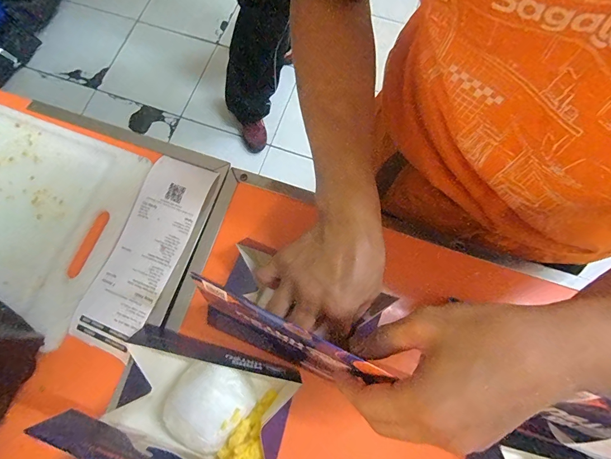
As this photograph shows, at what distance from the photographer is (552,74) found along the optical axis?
23.6 cm

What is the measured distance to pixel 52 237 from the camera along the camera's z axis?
370 millimetres

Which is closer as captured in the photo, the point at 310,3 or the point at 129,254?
the point at 310,3

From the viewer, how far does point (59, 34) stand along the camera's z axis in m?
1.416

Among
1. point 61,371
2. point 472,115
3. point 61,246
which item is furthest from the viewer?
point 61,246

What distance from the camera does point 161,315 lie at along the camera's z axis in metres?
0.365

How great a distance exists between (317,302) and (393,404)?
99 millimetres

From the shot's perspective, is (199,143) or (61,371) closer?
(61,371)

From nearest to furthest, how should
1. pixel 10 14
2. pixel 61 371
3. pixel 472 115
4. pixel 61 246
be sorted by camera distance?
1. pixel 472 115
2. pixel 61 371
3. pixel 61 246
4. pixel 10 14

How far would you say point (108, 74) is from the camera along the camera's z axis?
53.67 inches

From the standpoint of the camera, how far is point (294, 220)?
0.411 metres

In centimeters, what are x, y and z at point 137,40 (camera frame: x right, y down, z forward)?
(-73.2, -81.6, 141.8)

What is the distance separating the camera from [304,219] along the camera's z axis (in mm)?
409

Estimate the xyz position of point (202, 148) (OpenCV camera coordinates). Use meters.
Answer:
(-0.408, -0.315, 1.306)

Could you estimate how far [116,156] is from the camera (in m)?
0.408

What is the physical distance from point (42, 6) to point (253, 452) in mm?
1917

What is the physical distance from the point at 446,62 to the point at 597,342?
217mm

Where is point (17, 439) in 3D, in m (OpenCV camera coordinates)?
(-0.283, 0.205, 0.307)

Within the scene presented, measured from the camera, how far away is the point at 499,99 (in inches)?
10.79

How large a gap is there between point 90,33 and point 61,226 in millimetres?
1608

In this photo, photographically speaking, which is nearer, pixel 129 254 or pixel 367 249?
pixel 367 249

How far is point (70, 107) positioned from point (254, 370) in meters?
1.434

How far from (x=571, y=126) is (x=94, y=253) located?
1.453 ft
